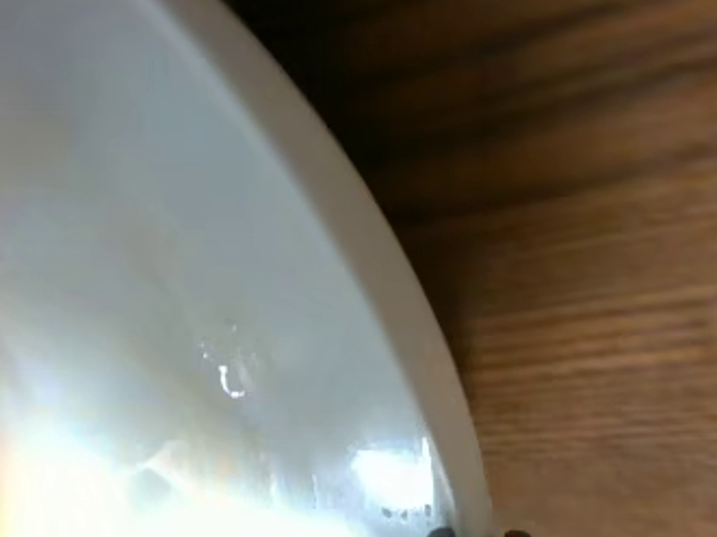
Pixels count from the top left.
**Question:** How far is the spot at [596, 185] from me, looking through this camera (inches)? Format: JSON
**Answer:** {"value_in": 3.7}

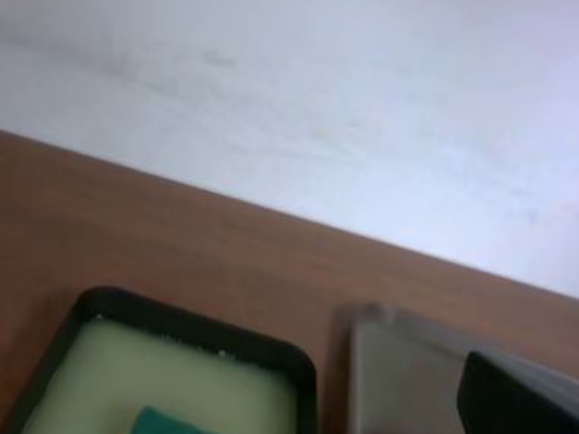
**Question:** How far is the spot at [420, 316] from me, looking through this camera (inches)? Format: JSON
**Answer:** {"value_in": 21.7}

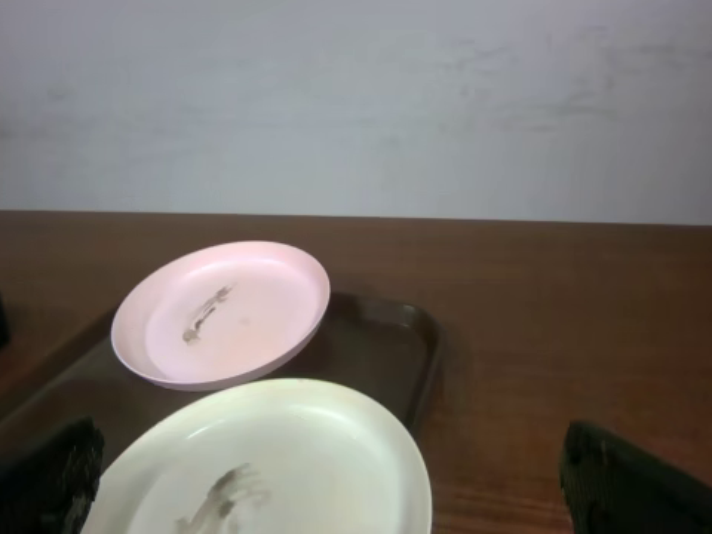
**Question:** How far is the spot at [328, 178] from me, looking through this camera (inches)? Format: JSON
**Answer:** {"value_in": 24.8}

